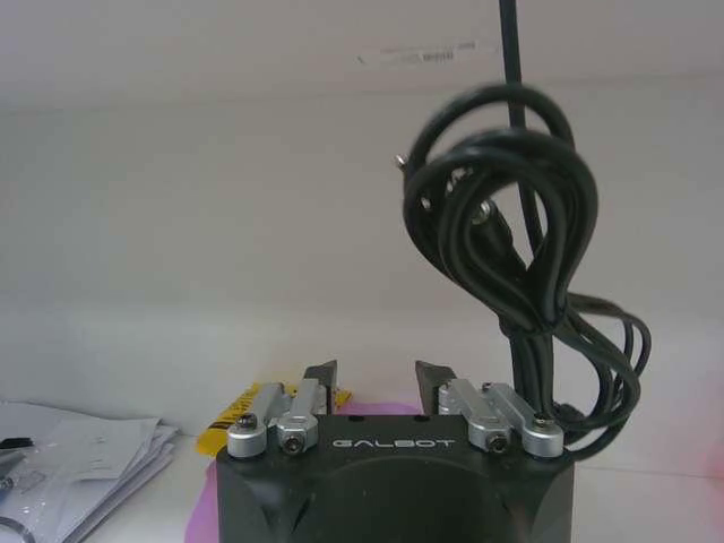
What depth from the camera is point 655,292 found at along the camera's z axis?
1.271ft

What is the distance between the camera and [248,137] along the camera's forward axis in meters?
0.443

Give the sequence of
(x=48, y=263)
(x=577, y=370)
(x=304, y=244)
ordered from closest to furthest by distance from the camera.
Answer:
(x=577, y=370) → (x=304, y=244) → (x=48, y=263)

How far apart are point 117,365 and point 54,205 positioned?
198 millimetres

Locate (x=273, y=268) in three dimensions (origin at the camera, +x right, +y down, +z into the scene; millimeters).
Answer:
(-89, -6, 464)

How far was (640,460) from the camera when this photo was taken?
1.366 feet

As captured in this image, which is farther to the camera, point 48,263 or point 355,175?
point 48,263

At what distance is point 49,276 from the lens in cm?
51.3

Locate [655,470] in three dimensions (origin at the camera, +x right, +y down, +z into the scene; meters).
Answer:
(0.279, 0.184, 0.412)

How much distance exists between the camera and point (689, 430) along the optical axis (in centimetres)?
40.7

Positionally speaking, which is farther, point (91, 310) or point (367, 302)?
point (91, 310)

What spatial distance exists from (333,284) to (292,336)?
2.98 inches

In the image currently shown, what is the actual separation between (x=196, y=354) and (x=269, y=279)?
0.423ft

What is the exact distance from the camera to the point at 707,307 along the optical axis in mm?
385

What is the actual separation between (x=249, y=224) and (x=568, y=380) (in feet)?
1.124

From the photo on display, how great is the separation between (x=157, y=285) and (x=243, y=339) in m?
0.114

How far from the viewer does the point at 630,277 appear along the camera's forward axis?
1.276ft

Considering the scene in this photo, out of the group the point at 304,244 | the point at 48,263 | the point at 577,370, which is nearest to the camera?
the point at 577,370

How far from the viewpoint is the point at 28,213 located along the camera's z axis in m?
0.503

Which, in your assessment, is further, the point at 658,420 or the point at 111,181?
the point at 111,181

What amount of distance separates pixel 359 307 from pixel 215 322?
6.45 inches

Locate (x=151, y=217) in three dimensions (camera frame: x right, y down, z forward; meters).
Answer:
(-0.225, -0.061, 0.477)

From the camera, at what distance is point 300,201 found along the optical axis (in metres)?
0.444
